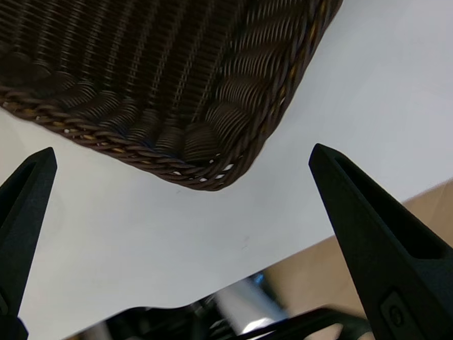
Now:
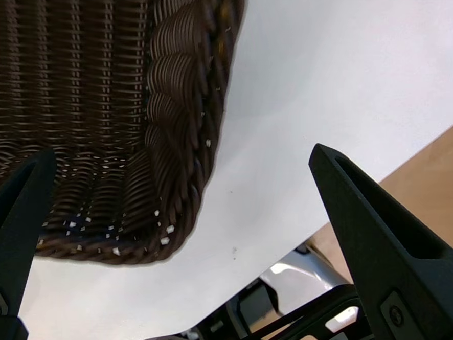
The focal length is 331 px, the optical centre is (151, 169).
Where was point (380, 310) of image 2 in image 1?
on the gripper
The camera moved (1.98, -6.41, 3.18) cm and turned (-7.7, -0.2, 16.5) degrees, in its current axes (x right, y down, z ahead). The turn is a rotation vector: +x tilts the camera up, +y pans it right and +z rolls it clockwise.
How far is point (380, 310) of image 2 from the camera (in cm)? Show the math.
Same point in image 1: it moves with the camera, so can't triangulate
Depth by eye: about 8.6 cm
